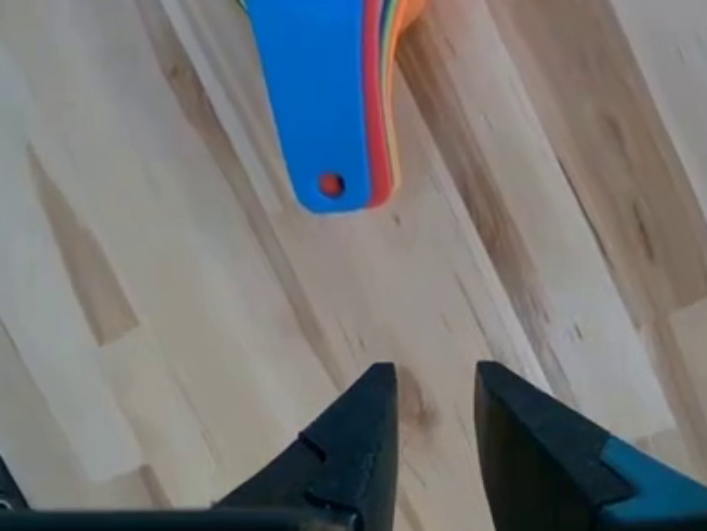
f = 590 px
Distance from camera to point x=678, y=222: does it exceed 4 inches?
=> Yes
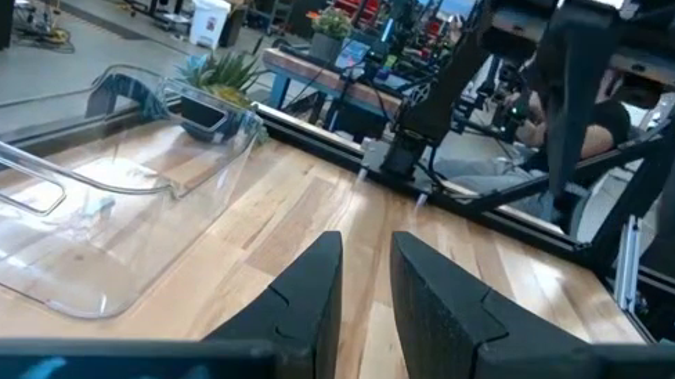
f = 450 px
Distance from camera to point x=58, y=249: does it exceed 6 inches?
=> Yes
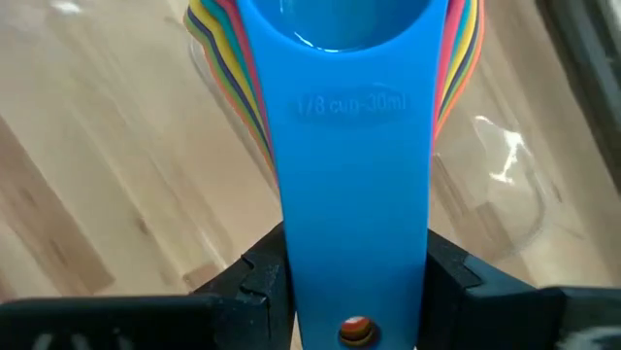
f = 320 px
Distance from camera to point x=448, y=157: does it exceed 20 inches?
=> No
